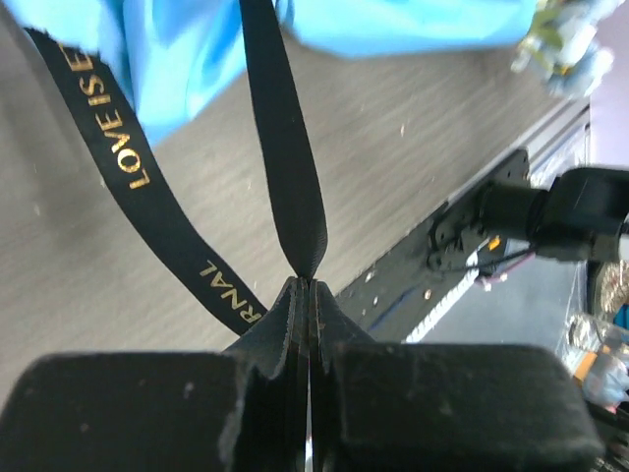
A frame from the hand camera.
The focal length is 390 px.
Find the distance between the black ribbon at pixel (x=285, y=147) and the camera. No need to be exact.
0.13 meters.
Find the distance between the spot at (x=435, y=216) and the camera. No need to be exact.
0.41 meters.
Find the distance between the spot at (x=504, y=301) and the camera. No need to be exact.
0.54 meters.
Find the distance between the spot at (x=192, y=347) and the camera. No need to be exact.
0.26 meters.
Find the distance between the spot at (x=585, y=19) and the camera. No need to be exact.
0.33 meters.
